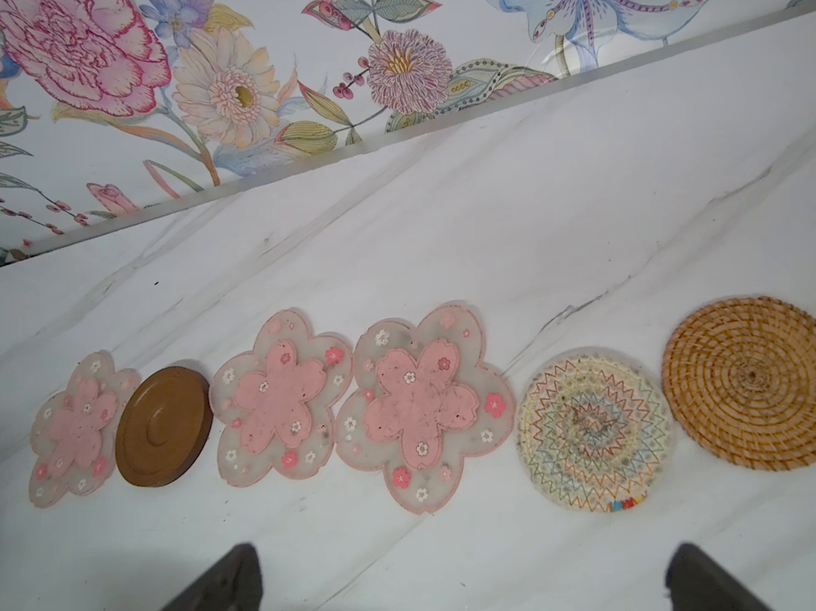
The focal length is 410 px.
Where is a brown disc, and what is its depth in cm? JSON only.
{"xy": [162, 426], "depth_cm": 40.4}
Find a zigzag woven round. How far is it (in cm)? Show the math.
Pixel: (591, 431)
Endpoints: (517, 418), (670, 441)
Apparent size = sqrt((670 - 517)^2 + (441 - 418)^2) = 155 px
True size ≈ 10.2 cm
Depth = focal length * true size / apparent size = 410 * 10.2 / 155 = 27.0 cm
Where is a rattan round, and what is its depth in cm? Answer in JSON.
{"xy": [758, 381], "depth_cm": 26.7}
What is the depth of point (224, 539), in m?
0.353
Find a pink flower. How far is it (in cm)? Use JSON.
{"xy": [74, 431], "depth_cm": 45.1}
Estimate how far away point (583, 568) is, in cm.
26.6
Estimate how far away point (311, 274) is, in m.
0.422
